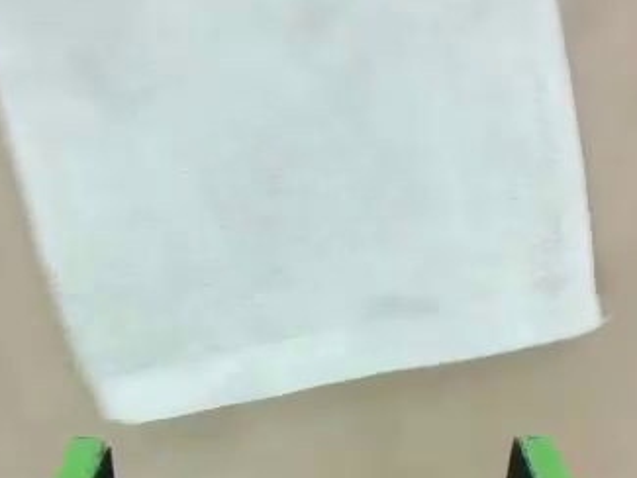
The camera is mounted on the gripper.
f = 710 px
Looking through the camera, the point at column 8, row 77 is about 24.6 centimeters away.
Along the camera's viewing axis, the point at column 387, row 51 is 24.4 centimeters out.
In this image, the depth of the point at column 212, row 83 is roughly 24.7 centimeters.
Relative to the camera, the point at column 598, row 122 sits at a depth of 25.1 centimeters.
